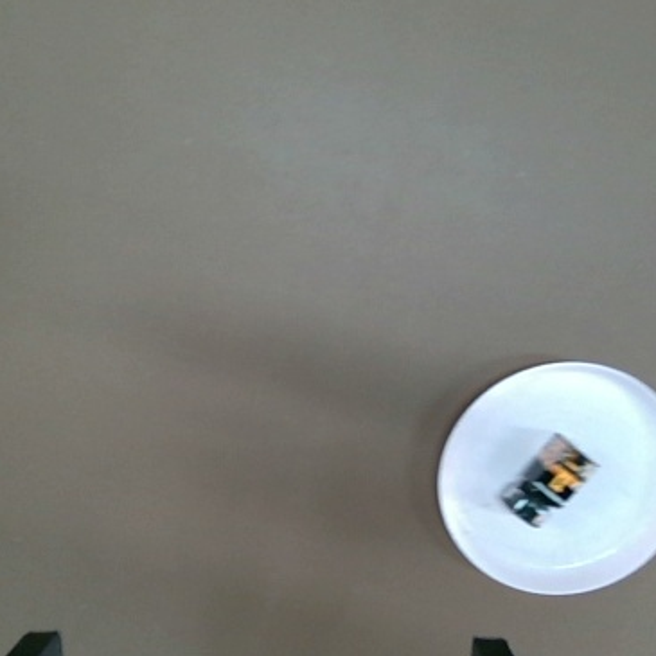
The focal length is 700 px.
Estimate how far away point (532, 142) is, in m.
0.489
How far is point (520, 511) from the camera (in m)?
0.527
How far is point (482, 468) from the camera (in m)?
0.532
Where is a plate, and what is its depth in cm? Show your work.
Position in the image: (604, 532)
Opposite edges: (563, 362), (563, 593)
Span in the image = 593 - 362 = 231 px
Real span ≈ 18.6 cm
Distance = focal length * real span / span in the image = 700 * 18.6 / 231 = 56.4 cm
